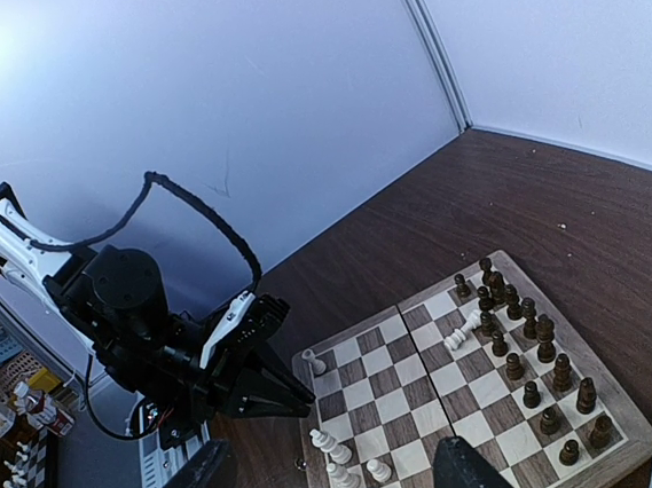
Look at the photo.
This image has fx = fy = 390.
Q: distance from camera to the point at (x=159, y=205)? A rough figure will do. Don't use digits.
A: Sixty-five centimetres
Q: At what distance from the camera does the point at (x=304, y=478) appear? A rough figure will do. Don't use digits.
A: Thirty-five centimetres
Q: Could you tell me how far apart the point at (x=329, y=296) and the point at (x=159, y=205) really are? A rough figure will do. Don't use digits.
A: Thirty-four centimetres
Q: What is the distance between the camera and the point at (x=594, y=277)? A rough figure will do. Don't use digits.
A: Thirty-six centimetres
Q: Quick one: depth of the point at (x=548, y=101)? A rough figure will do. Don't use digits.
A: Fifty-seven centimetres
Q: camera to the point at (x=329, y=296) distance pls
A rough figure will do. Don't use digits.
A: Fifty-six centimetres
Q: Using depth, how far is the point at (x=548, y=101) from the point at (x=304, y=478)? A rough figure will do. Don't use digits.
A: Sixty-seven centimetres
